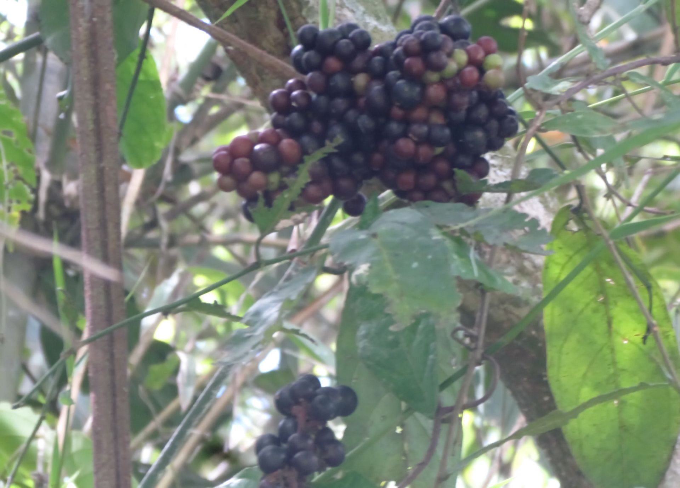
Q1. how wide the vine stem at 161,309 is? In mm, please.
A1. ~3 mm.

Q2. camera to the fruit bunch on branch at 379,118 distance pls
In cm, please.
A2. ~50 cm.

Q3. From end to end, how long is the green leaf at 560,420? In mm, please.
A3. ~108 mm.

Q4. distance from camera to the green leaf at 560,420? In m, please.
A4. ~0.51 m.

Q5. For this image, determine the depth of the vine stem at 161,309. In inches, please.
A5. ~19 in.

